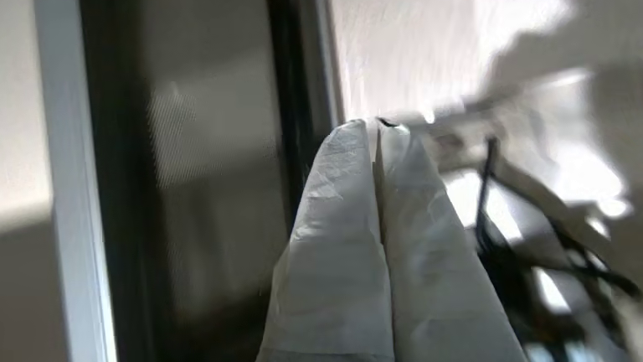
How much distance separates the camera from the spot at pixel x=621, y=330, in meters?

Approx. 0.421 m

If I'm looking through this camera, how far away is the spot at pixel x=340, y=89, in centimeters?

Approx. 49.6 cm

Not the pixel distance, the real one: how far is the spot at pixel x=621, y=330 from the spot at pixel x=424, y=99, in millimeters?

Approx. 242 mm

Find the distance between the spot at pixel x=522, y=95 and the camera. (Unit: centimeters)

Approx. 43.3 cm

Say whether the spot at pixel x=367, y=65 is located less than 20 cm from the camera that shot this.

No

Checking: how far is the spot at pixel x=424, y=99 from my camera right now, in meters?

Approx. 0.464 m

